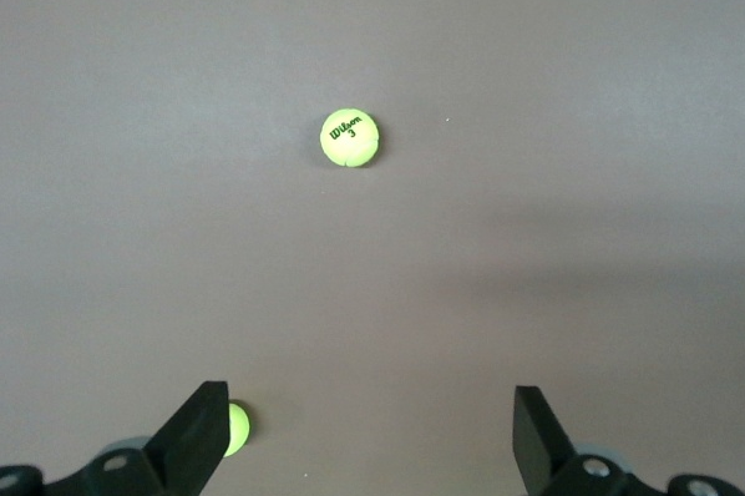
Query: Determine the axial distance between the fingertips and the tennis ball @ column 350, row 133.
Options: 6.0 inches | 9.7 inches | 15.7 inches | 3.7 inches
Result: 15.7 inches
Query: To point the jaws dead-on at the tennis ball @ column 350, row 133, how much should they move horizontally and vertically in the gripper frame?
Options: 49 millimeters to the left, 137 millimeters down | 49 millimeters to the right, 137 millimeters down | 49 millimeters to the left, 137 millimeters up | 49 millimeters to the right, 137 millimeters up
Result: 49 millimeters to the left, 137 millimeters up
